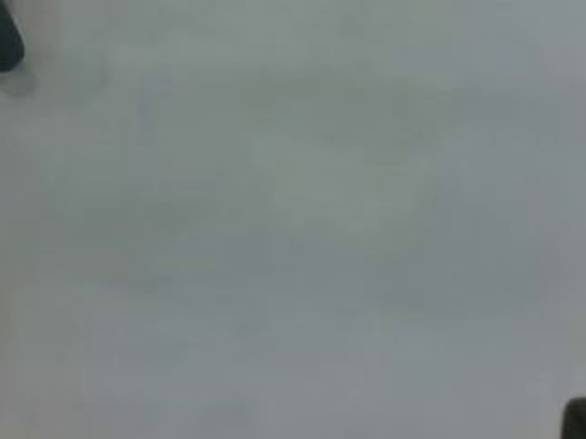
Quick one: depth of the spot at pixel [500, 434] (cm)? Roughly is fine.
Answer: 50
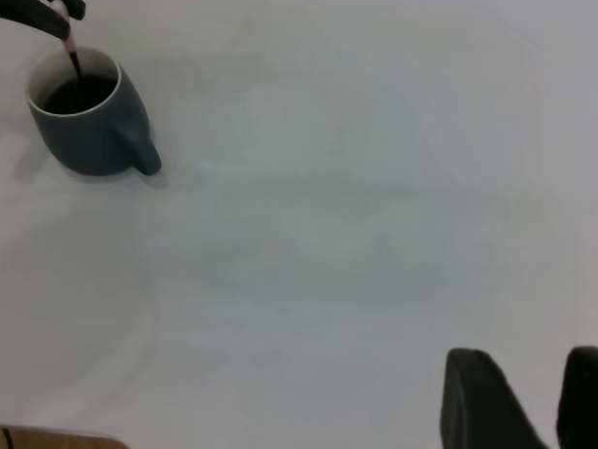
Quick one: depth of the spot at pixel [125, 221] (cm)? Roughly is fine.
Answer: 56
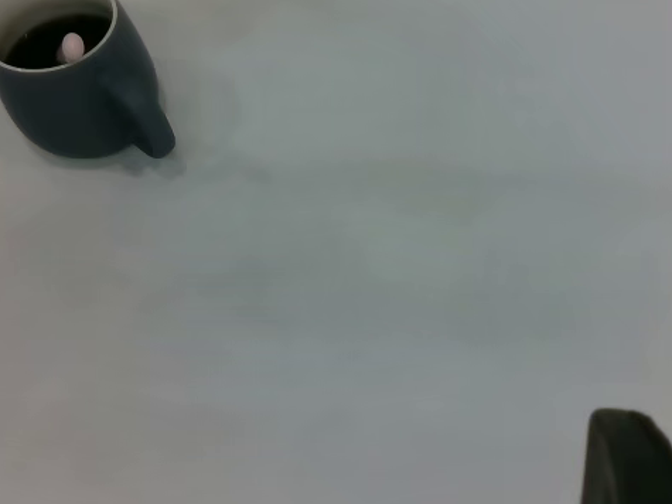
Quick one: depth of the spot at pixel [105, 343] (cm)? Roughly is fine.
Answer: 52
